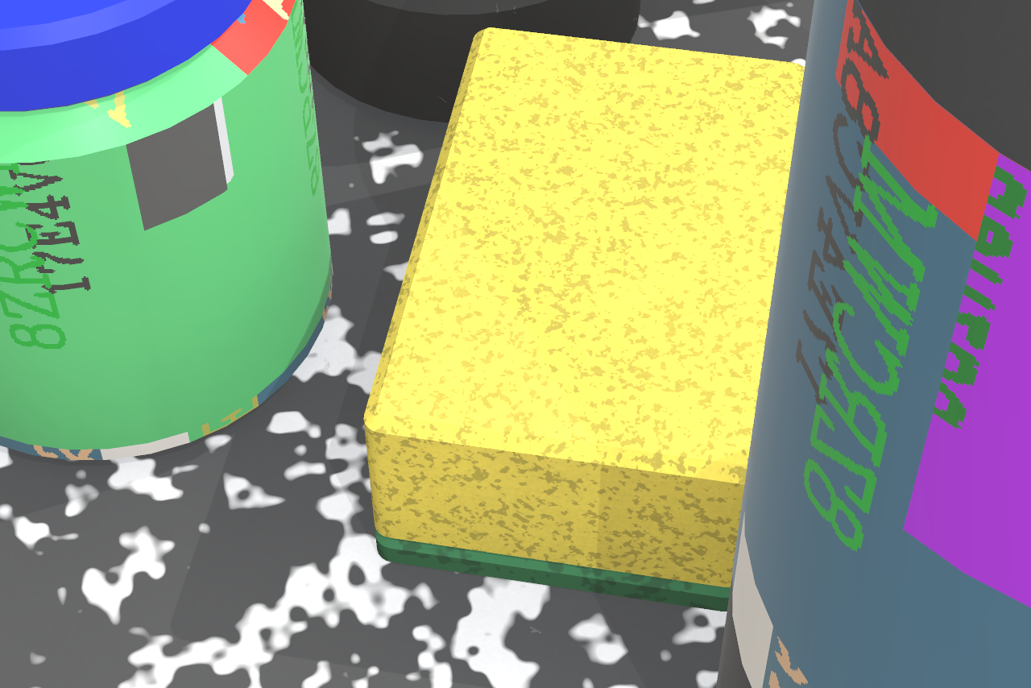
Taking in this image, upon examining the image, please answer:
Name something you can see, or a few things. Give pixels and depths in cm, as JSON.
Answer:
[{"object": "sponge", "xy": [585, 319], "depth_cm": 30.6}]

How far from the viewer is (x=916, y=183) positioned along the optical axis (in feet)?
0.569

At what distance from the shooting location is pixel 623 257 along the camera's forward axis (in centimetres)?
31.4

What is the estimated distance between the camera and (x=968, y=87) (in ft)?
0.529

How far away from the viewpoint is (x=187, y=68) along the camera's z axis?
0.281 metres

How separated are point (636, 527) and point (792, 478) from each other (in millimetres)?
80

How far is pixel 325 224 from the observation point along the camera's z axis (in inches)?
13.44

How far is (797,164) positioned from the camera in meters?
0.204

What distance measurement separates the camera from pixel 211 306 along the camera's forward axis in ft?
1.017

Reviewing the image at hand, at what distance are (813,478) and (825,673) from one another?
0.030 meters

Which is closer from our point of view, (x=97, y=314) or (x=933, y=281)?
(x=933, y=281)

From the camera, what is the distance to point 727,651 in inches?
10.83

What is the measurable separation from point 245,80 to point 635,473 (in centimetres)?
8.1

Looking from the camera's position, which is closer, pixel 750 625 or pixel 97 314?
pixel 750 625

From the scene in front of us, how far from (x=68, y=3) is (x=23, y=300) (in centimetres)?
5.2

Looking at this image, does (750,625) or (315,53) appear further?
(315,53)

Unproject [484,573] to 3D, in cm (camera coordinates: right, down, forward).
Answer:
(-0.5, 3.7, 31.8)

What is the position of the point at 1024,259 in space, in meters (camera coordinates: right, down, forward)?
(0.043, -0.007, 0.167)
